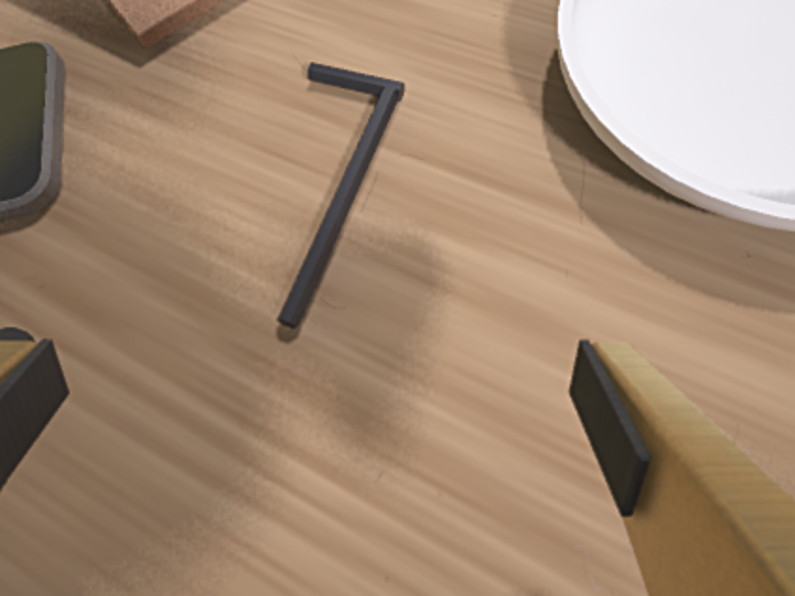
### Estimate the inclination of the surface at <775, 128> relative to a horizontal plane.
0 deg

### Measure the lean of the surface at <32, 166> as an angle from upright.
88 deg

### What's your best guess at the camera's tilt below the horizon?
69 deg

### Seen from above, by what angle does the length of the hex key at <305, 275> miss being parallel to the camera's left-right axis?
70 deg

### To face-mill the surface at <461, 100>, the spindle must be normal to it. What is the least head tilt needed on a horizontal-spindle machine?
90 deg

